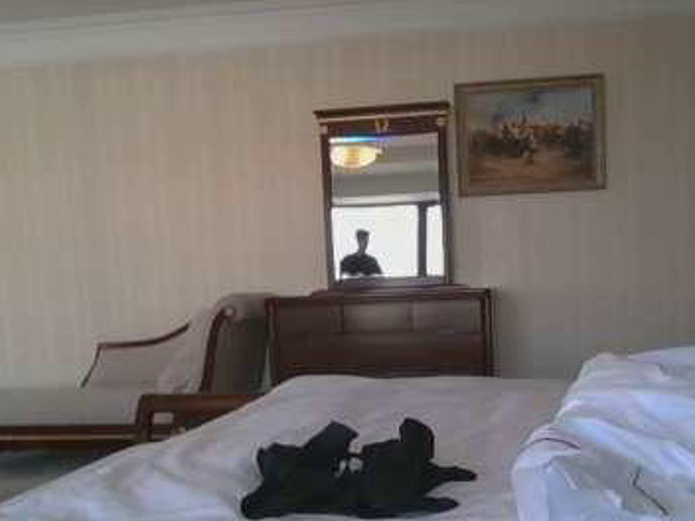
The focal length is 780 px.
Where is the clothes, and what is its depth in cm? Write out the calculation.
Location: (354, 474)
Opposite edges: (261, 475), (454, 465)
Size in pixels = √((454 - 261)² + (475 - 465)²) = 193 px
Actual size ≈ 28.3 cm
Depth = focal length · actual size / size in pixels = 780 · 28.3 / 193 = 114.4 cm
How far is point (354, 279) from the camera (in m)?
4.249
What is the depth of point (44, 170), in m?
4.382
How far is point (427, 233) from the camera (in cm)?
418.5
